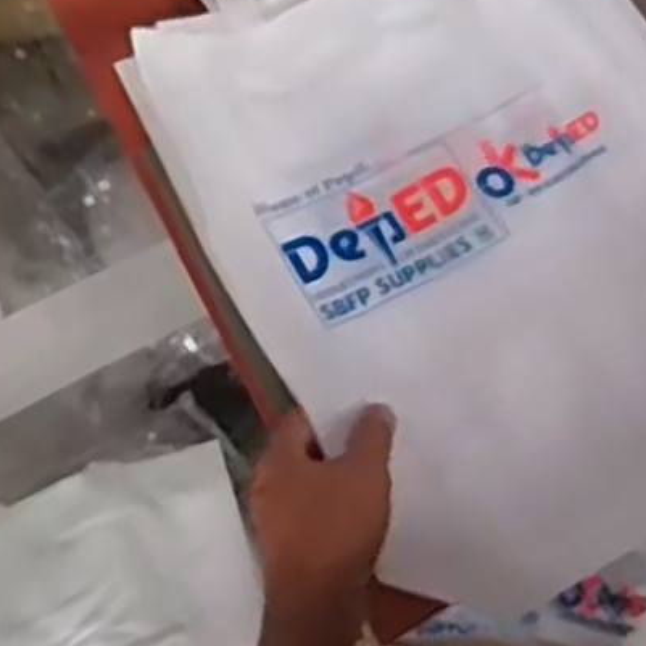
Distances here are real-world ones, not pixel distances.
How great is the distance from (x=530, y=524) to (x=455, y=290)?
145 millimetres

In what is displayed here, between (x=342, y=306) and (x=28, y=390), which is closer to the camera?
(x=342, y=306)

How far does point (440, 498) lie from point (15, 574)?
19.50 inches

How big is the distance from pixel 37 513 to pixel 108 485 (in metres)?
0.06

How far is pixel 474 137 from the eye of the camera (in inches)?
28.20

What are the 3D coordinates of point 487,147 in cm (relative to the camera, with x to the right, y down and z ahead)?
(10.7, -11.4, 71.0)

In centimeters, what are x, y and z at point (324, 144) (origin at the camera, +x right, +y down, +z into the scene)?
(0.1, -11.8, 72.8)

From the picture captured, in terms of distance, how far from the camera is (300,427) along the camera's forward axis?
629mm

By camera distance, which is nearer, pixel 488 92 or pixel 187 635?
pixel 488 92

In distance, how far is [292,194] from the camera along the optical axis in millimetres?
710

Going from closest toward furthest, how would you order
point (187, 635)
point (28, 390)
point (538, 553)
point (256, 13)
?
point (538, 553) → point (256, 13) → point (28, 390) → point (187, 635)

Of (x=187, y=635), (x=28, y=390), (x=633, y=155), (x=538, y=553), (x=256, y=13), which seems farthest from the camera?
(x=187, y=635)

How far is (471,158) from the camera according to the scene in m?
0.71

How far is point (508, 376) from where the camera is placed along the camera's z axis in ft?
2.16

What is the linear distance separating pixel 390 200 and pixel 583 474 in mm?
209

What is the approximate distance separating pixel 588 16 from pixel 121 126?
1.066 feet

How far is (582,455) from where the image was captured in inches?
25.39

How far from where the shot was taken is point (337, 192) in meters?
0.71

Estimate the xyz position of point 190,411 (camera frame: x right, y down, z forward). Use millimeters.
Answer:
(-126, 84, 1121)

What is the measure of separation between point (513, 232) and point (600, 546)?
19.6cm

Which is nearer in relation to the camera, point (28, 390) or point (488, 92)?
point (488, 92)

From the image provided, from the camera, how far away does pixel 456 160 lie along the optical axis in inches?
27.93

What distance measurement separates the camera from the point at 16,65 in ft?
5.06
